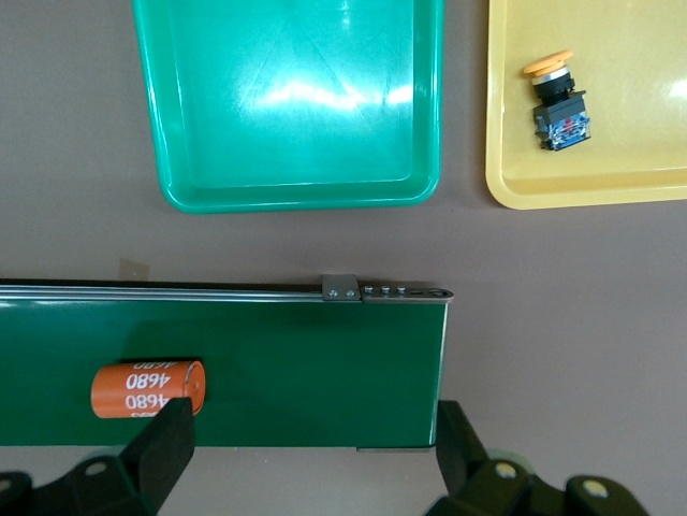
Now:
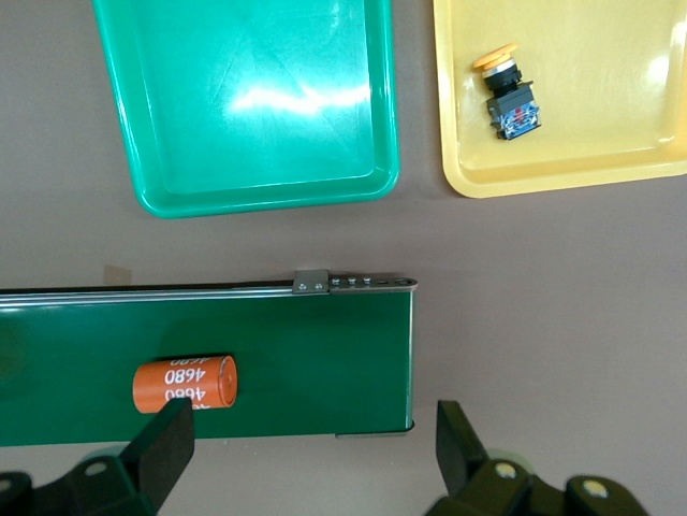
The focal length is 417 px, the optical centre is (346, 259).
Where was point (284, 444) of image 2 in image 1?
[297, 453]
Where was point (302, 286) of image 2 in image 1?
[332, 292]
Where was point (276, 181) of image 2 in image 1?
[308, 180]
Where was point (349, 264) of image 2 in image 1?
[377, 271]
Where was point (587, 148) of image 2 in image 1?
[632, 164]
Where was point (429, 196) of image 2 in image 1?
[466, 204]
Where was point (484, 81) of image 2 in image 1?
[534, 88]
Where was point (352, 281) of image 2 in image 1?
[386, 289]
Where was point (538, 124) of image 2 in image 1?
[587, 136]
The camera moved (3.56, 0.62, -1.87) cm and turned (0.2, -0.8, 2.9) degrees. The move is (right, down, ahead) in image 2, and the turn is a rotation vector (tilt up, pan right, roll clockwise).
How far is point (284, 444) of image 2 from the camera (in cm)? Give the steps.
In image 1: (297, 453)
Lens distortion: small
Without the rotation = (297, 453) rotated by (-0.2, 0.8, -2.9) degrees = (313, 457)
Parallax in x = 313 − 284 = 29 px
Pixels from centre = 313 − 346 = -33 px
Depth = (focal length × move right − pixels from centre × move ahead) ÷ parallax = (417 × 3.56 − (-33) × (-1.87)) ÷ 29 = (1484.52 − 61.71) ÷ 29 = 1422.81 ÷ 29 = 49.1 cm
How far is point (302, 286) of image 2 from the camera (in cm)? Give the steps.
In image 1: (332, 292)
Lens distortion: small
Without the rotation = (332, 292) rotated by (-0.2, 0.8, -2.9) degrees = (340, 294)
Parallax in x = 340 − 302 = 38 px
Pixels from centre = 340 − 346 = -6 px
Depth = (focal length × move right − pixels from centre × move ahead) ÷ parallax = (417 × 3.56 − (-6) × (-1.87)) ÷ 38 = (1484.52 − 11.22) ÷ 38 = 1473.3 ÷ 38 = 38.8 cm
